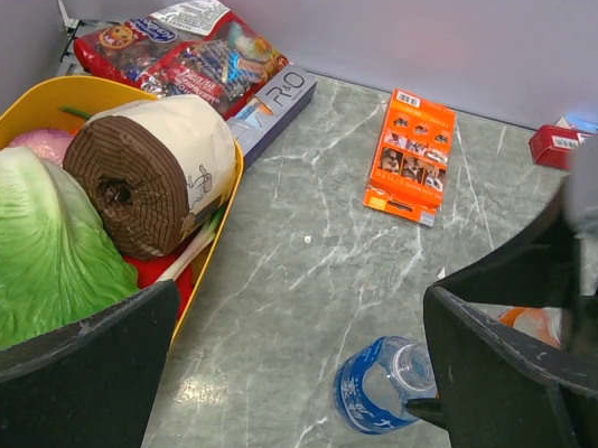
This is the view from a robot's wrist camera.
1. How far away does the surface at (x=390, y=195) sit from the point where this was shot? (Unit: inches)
22.4 inches
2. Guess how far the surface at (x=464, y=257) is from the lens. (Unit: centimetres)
56.5 centimetres
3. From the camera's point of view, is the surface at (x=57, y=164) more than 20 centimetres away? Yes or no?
Yes
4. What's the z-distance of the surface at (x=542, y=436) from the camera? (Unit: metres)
0.071 metres
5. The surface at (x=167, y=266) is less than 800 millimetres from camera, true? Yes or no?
Yes
